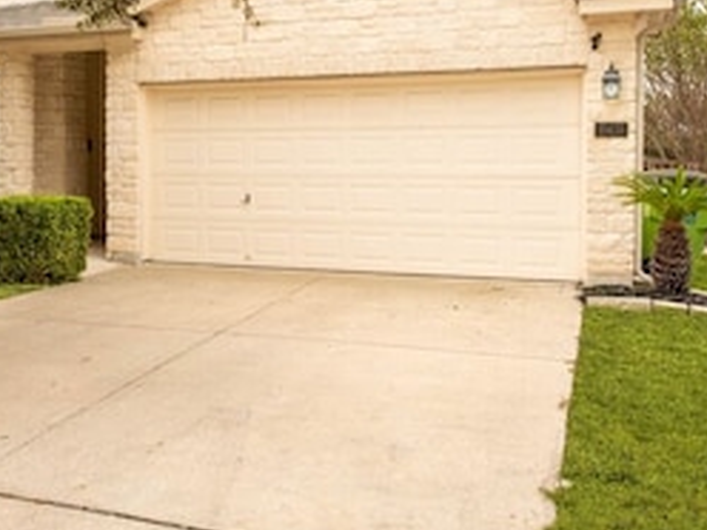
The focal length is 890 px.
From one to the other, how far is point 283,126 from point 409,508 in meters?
7.63

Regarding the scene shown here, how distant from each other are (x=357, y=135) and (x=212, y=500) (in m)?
7.42

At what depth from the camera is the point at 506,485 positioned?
436 centimetres

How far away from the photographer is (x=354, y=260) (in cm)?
1104

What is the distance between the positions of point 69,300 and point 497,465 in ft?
17.4

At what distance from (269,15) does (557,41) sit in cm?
331

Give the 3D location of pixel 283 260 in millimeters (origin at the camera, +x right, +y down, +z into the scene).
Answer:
(-916, -75, 11249)

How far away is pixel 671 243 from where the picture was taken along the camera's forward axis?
30.9 feet

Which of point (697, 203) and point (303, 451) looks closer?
point (303, 451)

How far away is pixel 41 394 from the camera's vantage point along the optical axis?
5.33m

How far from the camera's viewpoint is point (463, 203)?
35.0 feet

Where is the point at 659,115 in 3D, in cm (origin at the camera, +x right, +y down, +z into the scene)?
(841, -435, 2675)

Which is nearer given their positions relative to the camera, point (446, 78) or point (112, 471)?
point (112, 471)

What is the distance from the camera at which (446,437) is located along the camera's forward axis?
16.4ft

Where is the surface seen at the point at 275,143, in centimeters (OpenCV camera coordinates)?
(-101, -153, 1110)

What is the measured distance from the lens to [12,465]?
163 inches

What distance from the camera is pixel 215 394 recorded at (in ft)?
18.1

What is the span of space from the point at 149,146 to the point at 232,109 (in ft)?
4.09

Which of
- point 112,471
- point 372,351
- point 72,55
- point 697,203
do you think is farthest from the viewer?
point 72,55

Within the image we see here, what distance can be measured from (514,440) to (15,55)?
9.37m

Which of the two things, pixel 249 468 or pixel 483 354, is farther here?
pixel 483 354

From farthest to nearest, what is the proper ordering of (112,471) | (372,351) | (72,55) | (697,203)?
1. (72,55)
2. (697,203)
3. (372,351)
4. (112,471)

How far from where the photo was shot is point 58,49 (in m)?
11.5
